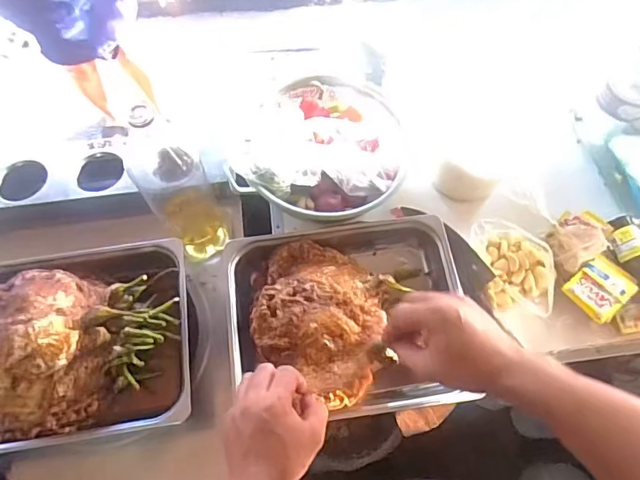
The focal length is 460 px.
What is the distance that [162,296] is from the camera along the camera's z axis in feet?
2.287

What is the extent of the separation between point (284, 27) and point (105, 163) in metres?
1.850

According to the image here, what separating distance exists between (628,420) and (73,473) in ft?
2.216

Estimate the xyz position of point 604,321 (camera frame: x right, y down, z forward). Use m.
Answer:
(0.405, 0.116, 0.655)

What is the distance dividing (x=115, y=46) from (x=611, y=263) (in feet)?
5.995

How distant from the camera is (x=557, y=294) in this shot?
68.7cm

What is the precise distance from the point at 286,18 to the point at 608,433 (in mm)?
2460

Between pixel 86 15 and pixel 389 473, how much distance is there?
1775mm

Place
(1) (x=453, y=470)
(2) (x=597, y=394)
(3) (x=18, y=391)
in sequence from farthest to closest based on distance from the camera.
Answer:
(1) (x=453, y=470)
(3) (x=18, y=391)
(2) (x=597, y=394)

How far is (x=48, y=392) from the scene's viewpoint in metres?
0.575

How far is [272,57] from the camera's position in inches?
90.16

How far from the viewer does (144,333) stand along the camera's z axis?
2.032 ft

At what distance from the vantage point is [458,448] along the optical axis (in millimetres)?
1375

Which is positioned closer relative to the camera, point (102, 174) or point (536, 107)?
point (102, 174)

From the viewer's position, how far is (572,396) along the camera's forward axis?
0.394 meters

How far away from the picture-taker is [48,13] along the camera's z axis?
4.889ft

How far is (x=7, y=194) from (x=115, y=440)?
1.396 feet

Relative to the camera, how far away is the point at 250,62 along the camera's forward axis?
88.91 inches

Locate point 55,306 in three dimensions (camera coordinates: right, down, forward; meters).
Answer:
(-0.346, 0.087, 0.599)

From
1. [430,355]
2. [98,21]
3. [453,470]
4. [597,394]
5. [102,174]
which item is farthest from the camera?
[98,21]

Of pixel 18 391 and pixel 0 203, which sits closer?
pixel 18 391

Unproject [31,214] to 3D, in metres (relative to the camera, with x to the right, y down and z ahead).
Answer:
(-0.531, -0.047, 0.845)
